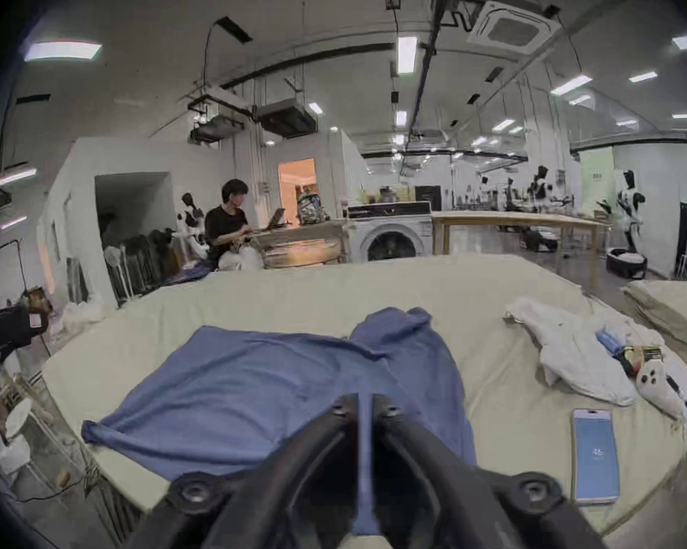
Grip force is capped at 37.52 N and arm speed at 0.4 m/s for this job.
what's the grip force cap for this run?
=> 37.52 N
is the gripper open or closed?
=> The fingers look closed or nearly closed.
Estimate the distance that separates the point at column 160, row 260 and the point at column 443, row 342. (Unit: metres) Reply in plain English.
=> I'd say 5.62 m.
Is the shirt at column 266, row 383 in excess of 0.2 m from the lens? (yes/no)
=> yes
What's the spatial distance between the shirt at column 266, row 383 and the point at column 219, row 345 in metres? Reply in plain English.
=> Around 0.22 m, point to point.
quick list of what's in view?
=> Blue cloth, white cloth, phone, table, washing machine, person, laptop, humanoid robots
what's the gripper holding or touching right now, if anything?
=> It looks to be pinching or touching a bit of the blue cloth at its fingertips.
